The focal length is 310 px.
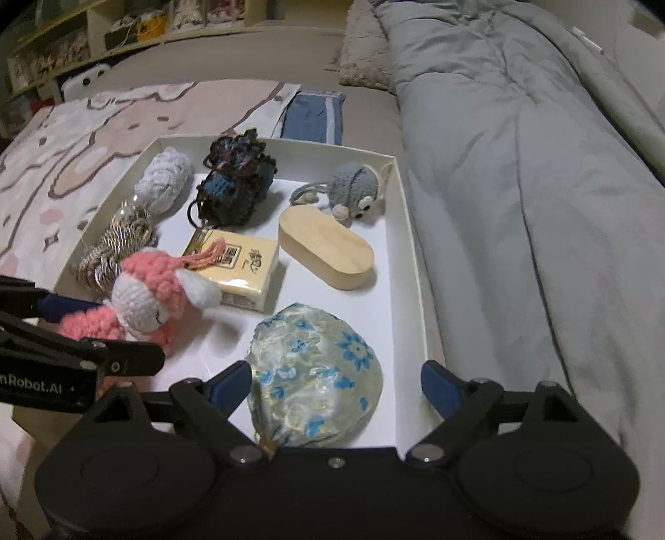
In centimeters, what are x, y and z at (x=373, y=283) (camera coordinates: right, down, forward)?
(3.0, -0.5, 26.4)

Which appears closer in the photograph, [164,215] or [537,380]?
[537,380]

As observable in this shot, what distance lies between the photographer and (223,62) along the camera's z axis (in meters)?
0.57

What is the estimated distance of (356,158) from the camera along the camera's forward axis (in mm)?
300

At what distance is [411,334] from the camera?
8.04 inches

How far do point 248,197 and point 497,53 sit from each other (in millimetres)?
519

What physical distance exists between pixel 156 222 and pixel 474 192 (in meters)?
0.31

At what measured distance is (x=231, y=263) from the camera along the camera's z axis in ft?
0.71

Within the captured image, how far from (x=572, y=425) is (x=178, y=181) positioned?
1.096 feet

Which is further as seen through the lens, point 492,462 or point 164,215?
point 164,215

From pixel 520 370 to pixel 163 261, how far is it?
25.6 centimetres

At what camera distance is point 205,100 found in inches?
16.43

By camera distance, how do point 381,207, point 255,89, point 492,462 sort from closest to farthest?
point 492,462 < point 381,207 < point 255,89

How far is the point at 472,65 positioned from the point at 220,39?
31.37 inches

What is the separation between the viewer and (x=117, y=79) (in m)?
0.52

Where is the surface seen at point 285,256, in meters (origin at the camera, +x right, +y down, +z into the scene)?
(-0.046, -0.028, 0.264)

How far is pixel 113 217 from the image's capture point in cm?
22.3

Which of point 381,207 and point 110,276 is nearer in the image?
point 110,276

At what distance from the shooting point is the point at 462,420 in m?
0.07

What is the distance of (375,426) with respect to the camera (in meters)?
0.20

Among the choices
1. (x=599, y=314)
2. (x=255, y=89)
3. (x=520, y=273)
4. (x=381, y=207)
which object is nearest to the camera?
(x=599, y=314)

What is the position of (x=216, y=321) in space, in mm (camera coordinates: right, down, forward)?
(-92, 24, 219)

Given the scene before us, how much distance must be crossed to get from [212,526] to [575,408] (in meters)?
0.09
